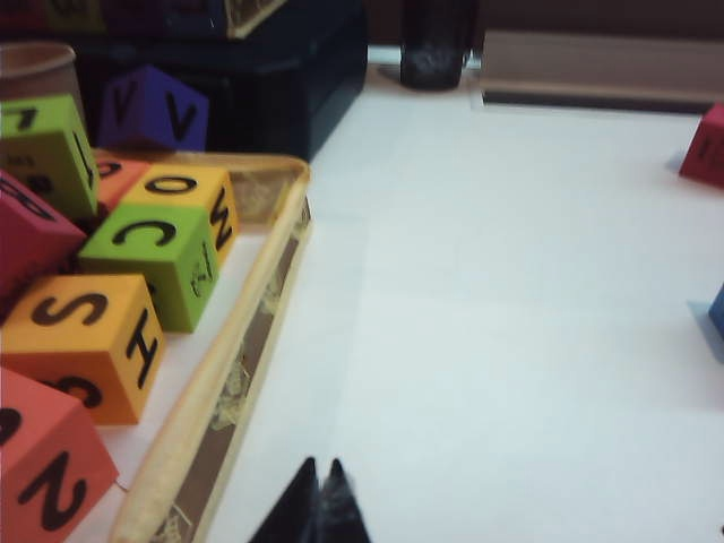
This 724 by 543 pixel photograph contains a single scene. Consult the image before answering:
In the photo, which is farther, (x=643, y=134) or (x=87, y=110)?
(x=643, y=134)

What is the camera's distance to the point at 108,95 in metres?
0.356

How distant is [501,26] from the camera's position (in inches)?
24.99

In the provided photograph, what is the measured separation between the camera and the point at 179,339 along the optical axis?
280mm

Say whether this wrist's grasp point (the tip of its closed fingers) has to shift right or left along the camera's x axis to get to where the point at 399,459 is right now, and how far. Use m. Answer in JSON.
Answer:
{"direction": "right", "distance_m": 0.022}

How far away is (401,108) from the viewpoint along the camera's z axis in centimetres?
56.0

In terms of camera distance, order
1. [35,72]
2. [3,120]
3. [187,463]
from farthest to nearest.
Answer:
[35,72] > [3,120] > [187,463]

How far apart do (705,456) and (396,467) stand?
0.456 feet

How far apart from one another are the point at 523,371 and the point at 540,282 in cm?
7.9

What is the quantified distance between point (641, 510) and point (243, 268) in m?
0.249

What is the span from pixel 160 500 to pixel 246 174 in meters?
0.231

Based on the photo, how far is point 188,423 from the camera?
0.186 meters

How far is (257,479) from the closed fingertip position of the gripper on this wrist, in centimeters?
13.9

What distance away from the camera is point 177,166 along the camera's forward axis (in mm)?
331

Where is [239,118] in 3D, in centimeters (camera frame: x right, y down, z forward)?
(-10.1, -11.8, 39.2)

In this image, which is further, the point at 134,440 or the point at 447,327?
the point at 447,327

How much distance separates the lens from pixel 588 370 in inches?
10.58

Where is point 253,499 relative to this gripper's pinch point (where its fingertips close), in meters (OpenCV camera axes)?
(-0.039, 0.055, 0.117)

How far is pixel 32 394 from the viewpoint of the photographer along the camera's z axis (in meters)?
0.182

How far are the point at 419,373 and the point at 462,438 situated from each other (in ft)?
0.136

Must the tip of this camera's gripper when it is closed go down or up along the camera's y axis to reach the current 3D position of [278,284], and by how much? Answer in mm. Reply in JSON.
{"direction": "up", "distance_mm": 31}

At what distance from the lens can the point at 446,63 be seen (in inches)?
23.13

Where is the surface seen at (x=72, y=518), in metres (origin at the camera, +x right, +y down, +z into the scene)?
(-0.111, 0.091, 0.191)

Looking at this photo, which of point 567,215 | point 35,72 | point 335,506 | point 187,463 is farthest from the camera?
point 567,215

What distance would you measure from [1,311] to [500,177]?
35.9 centimetres

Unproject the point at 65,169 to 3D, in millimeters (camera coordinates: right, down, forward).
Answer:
(-154, -52, 260)
